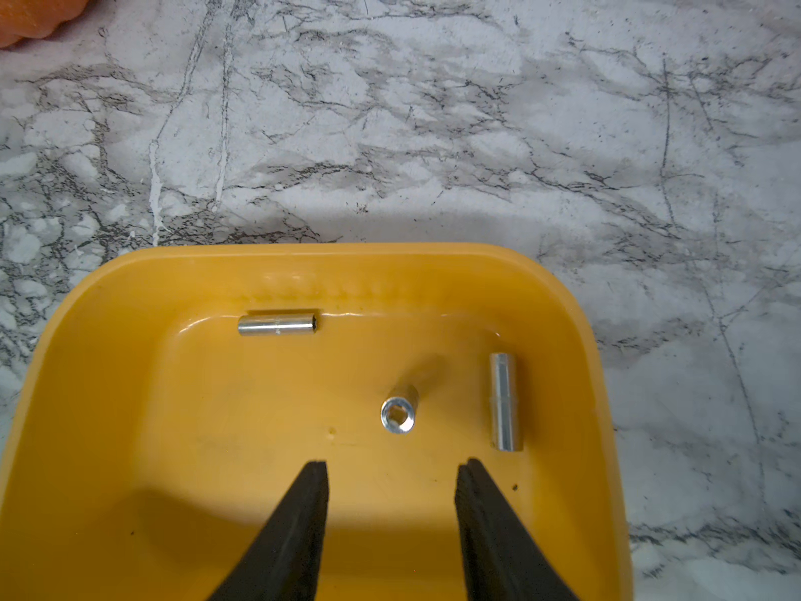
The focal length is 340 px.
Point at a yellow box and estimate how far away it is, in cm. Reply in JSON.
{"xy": [79, 333], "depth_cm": 15.9}
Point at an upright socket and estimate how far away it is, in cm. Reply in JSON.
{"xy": [402, 409], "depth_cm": 18.5}
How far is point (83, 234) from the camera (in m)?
0.241
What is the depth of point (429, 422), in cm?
19.3
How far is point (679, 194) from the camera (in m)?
0.227
